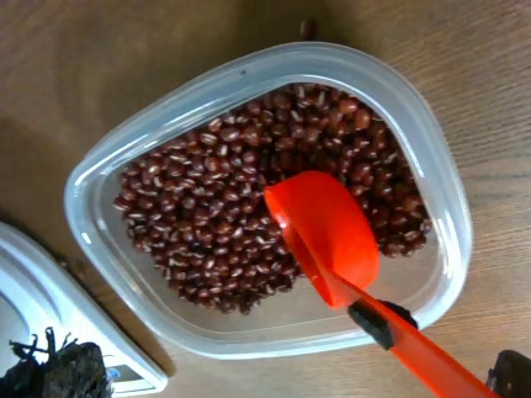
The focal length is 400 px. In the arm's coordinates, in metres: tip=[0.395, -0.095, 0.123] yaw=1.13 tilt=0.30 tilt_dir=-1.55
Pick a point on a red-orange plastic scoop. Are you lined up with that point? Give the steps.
Red-orange plastic scoop: pixel (314, 210)
Going straight down, the gripper lands at: (354, 210)
Gap right in the image: about -0.014 m
Gap up in the image: about 0.001 m
Image right, in the arm's axes = (cos(yaw), sin(yaw)) = (cos(1.13), sin(1.13)) = (0.427, 0.904)
Image up, in the arm's axes = (-sin(yaw), cos(yaw)) = (-0.904, 0.427)
Move = gap right * image right + gap up * image up = -0.014 * (0.427, 0.904) + 0.001 * (-0.904, 0.427) = (-0.007, -0.012) m
New position = tip + move = (0.395, -0.095) + (-0.007, -0.012) = (0.388, -0.107) m
Length of the move = sqrt((-0.007)^2 + (-0.012)^2) = 0.014 m
Lined up (within 0.02 m)? 0.014 < 0.02, so yes
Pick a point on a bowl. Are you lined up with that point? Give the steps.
Bowl: pixel (293, 325)
Going straight down, the gripper lands at: (354, 210)
Gap right in the image: about -0.021 m
Gap up in the image: about -0.060 m
Image right, in the arm's axes = (cos(yaw), sin(yaw)) = (cos(1.13), sin(1.13)) = (0.427, 0.904)
Image up, in the arm's axes = (-sin(yaw), cos(yaw)) = (-0.904, 0.427)
Move = gap right * image right + gap up * image up = -0.021 * (0.427, 0.904) + (-0.060) * (-0.904, 0.427) = (0.045, -0.045) m
New position = tip + move = (0.395, -0.095) + (0.045, -0.045) = (0.440, -0.140) m
Length of the move = sqrt(0.045^2 + (-0.045)^2) = 0.064 m
Lined up (within 0.02 m)? 0.064 >= 0.02, so no
